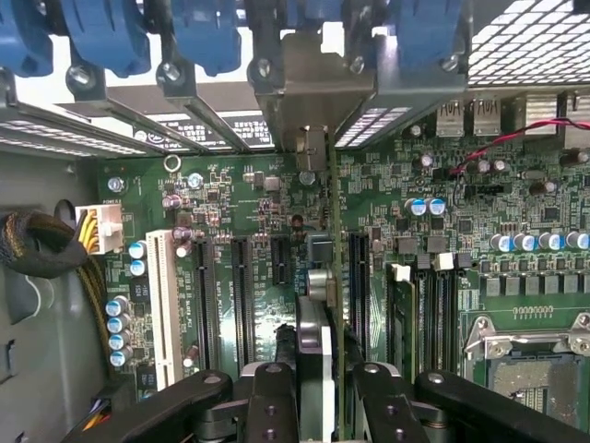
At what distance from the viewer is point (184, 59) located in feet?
0.256

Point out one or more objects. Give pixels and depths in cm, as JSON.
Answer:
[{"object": "green motherboard", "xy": [249, 212], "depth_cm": 19.1}, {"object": "blue slot clips", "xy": [198, 37], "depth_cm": 6.8}, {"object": "gpu", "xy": [315, 341], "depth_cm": 11.8}]

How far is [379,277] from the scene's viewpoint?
194 millimetres

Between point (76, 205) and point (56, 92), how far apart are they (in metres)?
0.114

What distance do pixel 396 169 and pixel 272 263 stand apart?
81mm

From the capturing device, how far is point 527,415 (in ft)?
0.268

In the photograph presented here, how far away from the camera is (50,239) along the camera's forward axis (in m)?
0.145

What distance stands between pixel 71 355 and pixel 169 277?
0.192ft

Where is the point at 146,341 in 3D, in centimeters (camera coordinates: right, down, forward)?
(-8.0, 6.3, 19.6)

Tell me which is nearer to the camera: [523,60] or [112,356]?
[523,60]

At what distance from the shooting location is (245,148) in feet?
0.581

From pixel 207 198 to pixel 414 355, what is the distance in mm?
132

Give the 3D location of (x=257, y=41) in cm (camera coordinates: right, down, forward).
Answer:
(-0.8, -4.0, 7.9)

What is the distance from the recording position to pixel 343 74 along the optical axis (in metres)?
0.081

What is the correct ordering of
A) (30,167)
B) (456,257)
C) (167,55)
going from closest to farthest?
(167,55) < (30,167) < (456,257)

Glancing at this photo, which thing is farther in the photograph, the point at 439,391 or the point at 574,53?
the point at 574,53

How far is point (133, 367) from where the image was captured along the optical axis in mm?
195

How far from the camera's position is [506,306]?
19.5 cm
